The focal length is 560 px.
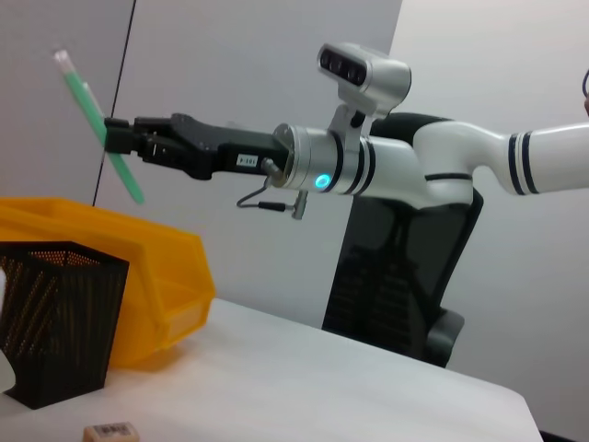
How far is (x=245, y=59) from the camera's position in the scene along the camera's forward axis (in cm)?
85.5

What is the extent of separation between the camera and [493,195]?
2.387 meters

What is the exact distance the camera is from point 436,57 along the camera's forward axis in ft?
7.385

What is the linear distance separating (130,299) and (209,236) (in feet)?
1.267

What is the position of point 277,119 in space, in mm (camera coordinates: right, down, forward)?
(-16, -159, 856)

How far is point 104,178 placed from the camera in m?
0.889

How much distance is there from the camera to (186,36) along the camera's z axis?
862mm

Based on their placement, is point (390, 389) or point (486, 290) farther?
point (486, 290)

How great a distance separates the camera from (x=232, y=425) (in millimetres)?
457

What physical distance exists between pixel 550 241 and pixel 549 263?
9.5 centimetres

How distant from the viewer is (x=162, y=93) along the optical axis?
0.872 m

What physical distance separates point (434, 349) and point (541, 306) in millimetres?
1396

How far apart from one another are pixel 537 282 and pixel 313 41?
1957mm

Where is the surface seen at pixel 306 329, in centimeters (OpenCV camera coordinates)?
(2.5, 15.0, 79.2)

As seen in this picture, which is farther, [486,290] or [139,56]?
[486,290]

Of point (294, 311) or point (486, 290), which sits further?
point (486, 290)

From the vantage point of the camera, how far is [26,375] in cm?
41.3
